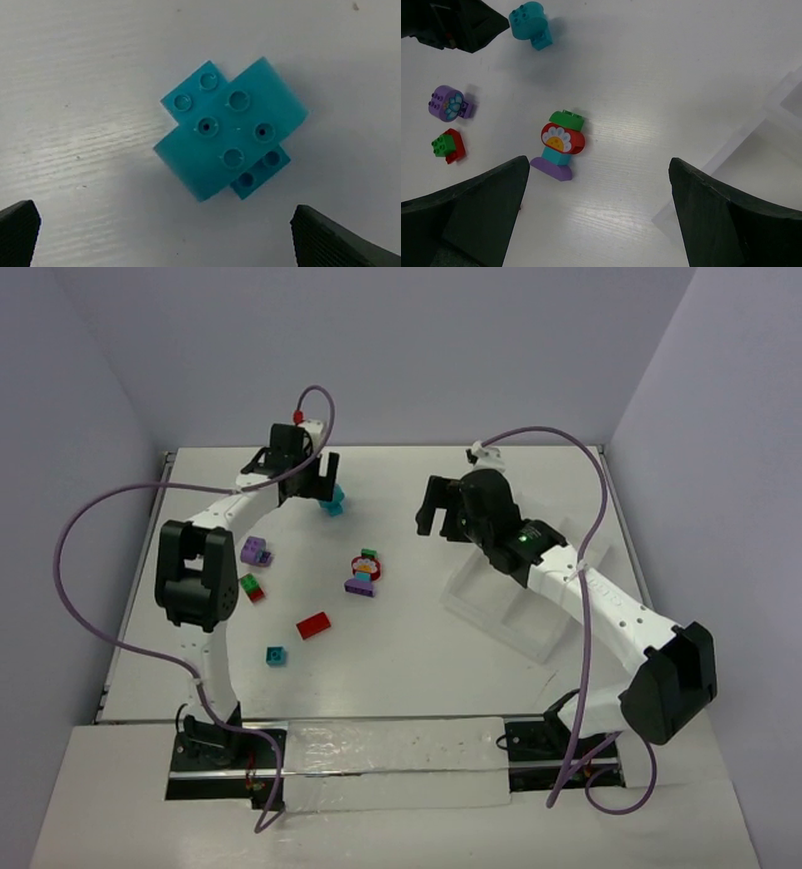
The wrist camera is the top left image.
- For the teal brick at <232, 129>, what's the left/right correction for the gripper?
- 0.026 meters right.
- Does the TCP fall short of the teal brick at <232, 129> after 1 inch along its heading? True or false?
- True.
